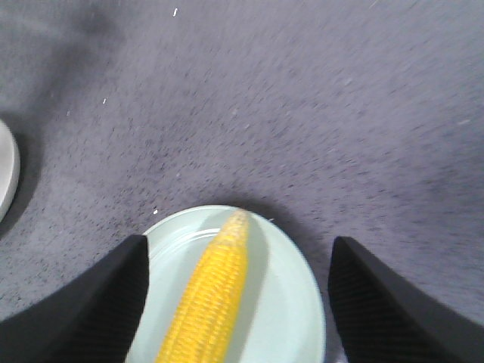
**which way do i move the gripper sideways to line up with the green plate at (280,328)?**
right

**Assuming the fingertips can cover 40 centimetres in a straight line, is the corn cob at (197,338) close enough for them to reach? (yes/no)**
yes

